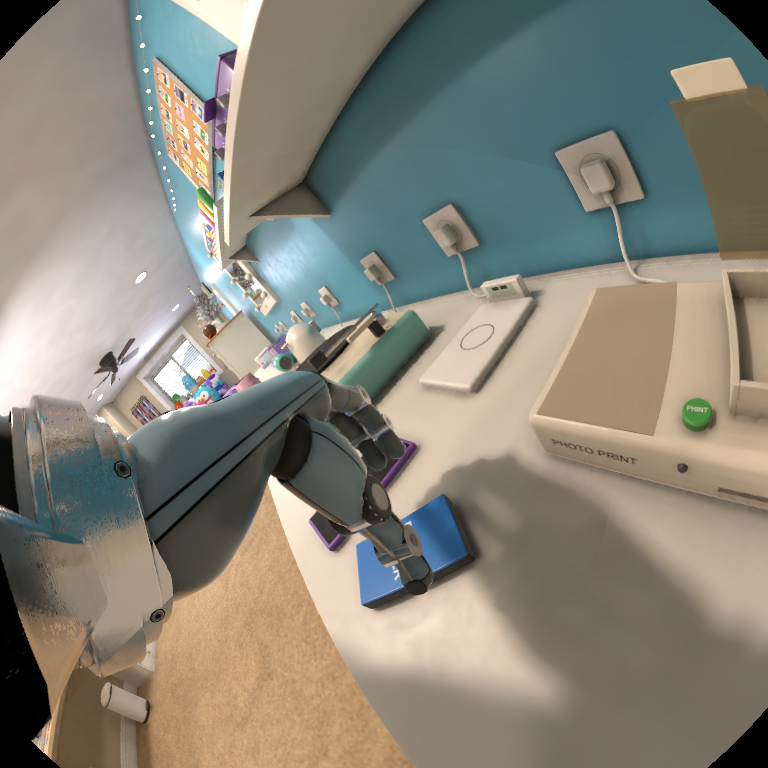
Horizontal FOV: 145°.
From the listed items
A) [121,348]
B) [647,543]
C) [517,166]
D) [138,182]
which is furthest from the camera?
[121,348]

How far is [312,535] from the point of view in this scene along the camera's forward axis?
0.306 meters

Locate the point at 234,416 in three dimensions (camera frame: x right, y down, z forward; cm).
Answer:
(-4.2, 0.9, 7.7)

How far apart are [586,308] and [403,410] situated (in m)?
0.248

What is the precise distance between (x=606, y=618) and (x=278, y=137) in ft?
2.028

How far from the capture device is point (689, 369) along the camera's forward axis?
0.110m

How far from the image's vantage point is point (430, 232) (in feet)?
1.663

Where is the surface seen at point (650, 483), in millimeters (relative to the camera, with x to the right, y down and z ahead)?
(161, 60, 126)

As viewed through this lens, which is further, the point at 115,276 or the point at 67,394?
the point at 67,394

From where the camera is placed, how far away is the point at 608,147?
7.34 inches

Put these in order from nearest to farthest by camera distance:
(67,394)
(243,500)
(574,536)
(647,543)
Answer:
(243,500) < (647,543) < (574,536) < (67,394)

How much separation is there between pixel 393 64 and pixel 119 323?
3.940m

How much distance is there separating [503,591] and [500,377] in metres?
0.215

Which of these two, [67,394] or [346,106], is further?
[67,394]

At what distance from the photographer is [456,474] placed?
0.814 feet

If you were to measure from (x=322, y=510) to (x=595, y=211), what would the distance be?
1.374 feet

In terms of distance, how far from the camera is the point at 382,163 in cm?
43.4

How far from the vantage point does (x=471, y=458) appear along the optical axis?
251 mm

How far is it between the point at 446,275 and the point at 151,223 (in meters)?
2.591

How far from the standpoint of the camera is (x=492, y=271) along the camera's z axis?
0.481 m

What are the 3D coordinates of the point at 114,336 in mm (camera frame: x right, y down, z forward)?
(-3362, -593, 2685)

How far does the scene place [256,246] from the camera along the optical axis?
117.8 centimetres

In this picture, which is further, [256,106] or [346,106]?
[346,106]
